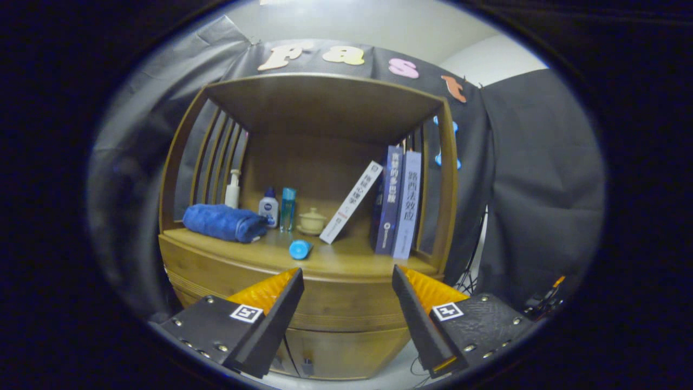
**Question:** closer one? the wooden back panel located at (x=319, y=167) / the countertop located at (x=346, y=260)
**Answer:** The countertop

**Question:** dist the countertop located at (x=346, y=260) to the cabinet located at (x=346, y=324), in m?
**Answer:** 0.133 m

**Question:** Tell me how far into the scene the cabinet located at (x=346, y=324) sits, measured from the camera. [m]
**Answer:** 0.217 m

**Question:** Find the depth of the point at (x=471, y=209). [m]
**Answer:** 0.727 m

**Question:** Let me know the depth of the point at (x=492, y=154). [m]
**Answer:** 0.770 m

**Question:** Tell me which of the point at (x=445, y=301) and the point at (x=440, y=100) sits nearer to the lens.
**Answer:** The point at (x=445, y=301)

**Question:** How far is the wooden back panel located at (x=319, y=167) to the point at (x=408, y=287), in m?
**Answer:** 0.542 m

